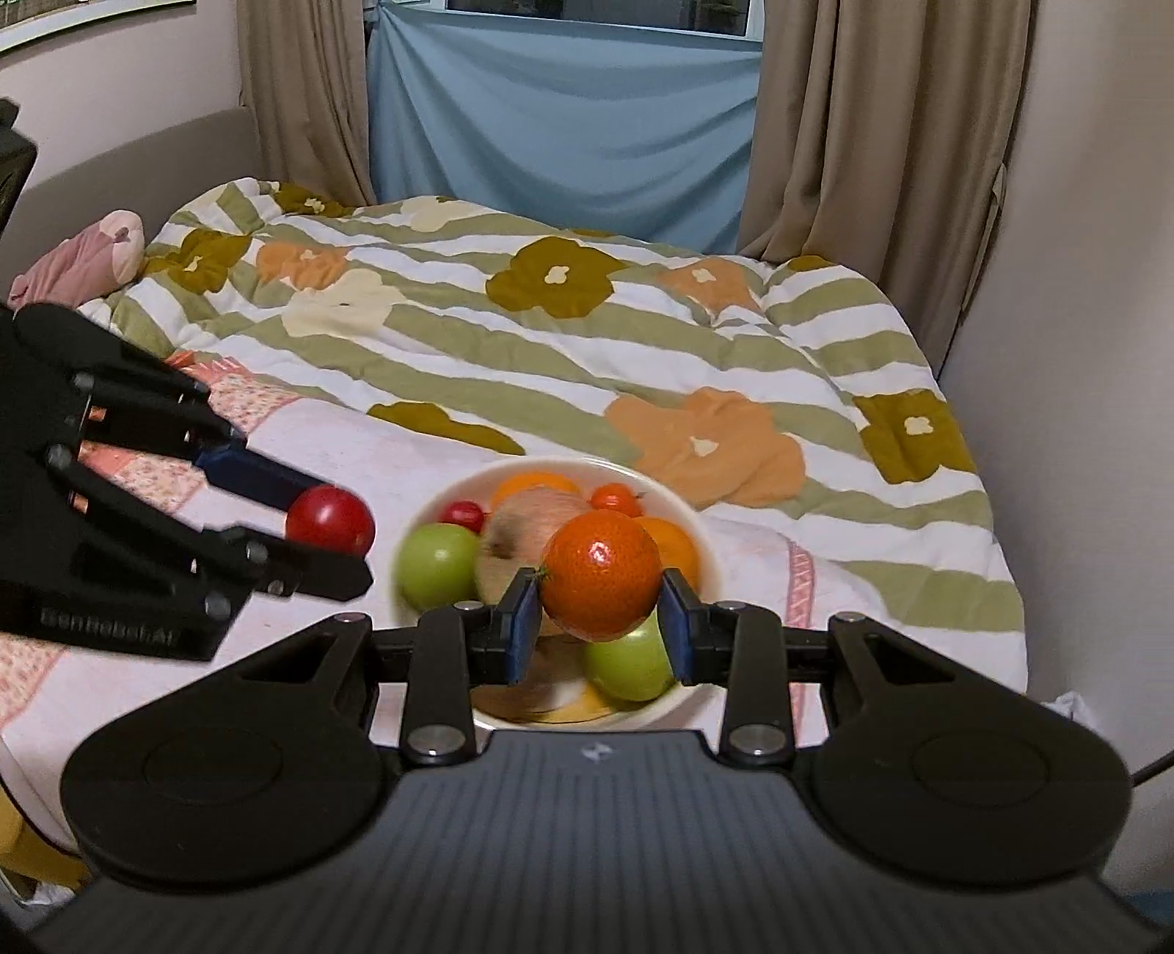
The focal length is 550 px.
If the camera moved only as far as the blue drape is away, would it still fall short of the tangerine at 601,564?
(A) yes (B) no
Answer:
B
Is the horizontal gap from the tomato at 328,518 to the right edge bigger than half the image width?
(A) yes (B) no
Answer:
A
